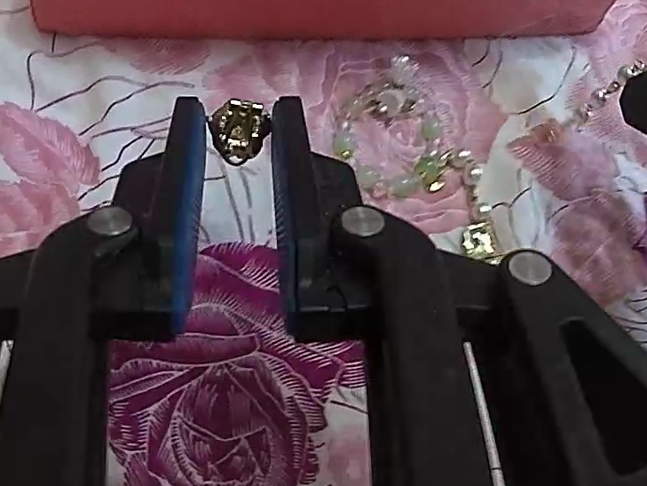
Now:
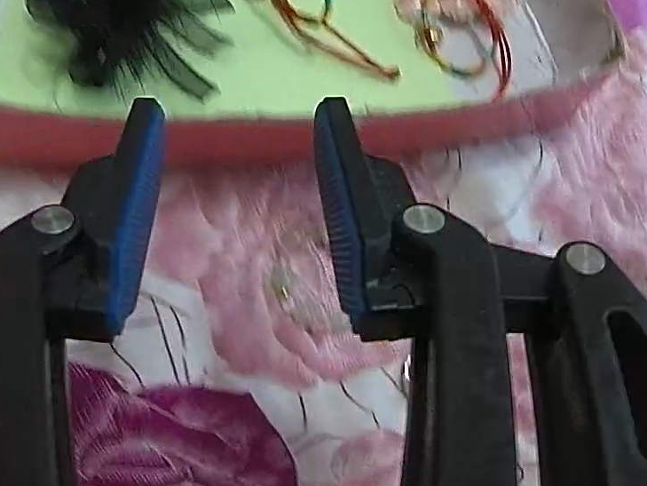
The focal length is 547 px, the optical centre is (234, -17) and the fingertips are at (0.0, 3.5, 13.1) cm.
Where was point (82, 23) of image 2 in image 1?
out of view
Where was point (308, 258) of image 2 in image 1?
[365, 126]
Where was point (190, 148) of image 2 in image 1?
[253, 8]
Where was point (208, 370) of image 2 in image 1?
[273, 228]
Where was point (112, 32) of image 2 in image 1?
out of view
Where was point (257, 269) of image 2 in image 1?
[319, 130]
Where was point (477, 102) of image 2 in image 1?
out of view
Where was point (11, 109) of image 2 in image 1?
out of view
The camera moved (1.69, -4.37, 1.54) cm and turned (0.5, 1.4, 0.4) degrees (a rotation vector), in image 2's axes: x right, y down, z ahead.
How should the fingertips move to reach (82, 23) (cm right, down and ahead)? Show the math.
Same point in image 1: out of view, so can't triangulate
Estimated depth ≈ 18.6 cm
Right of the camera ≈ -5.4 cm
Down from the camera ≈ 1.4 cm
Offset = (right, down, depth) − fingertips = (-5.4, 1.4, 18.6) − (0.0, 3.5, 13.1) = (-5.4, -2.1, 5.5) cm
Is that point where the fingertips would close? no
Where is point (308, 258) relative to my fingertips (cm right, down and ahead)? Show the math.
Same point in image 1: (365, 126)
Lens distortion: too large to triangulate
Estimated depth ≈ 17.2 cm
Right of the camera ≈ 2.6 cm
Down from the camera ≈ 9.6 cm
Offset = (right, down, depth) − fingertips = (2.6, 9.6, 17.2) − (0.0, 3.5, 13.1) = (2.6, 6.1, 4.1) cm
Is that point where the fingertips would close? no
